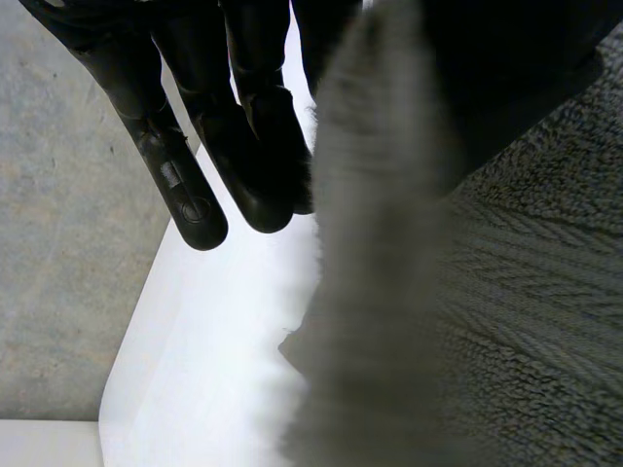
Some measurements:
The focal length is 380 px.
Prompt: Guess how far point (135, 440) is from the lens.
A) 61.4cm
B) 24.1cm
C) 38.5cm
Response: C

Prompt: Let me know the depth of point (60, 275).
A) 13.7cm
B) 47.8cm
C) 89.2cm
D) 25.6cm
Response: B

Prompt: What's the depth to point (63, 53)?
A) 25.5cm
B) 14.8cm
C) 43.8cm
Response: C

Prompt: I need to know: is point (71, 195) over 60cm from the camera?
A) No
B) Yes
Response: A

